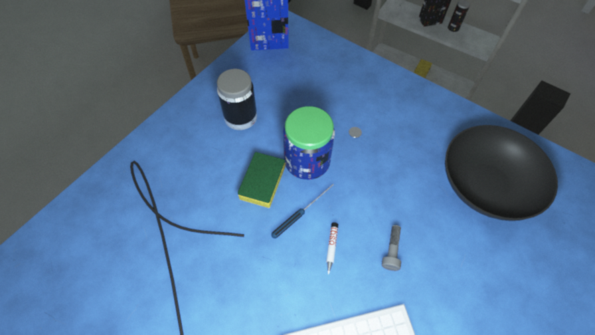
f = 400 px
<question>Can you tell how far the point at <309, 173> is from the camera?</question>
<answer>Approximately 705 millimeters</answer>
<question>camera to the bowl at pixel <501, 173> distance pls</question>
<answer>Approximately 738 millimeters</answer>
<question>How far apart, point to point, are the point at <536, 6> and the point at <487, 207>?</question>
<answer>Approximately 2247 millimeters</answer>
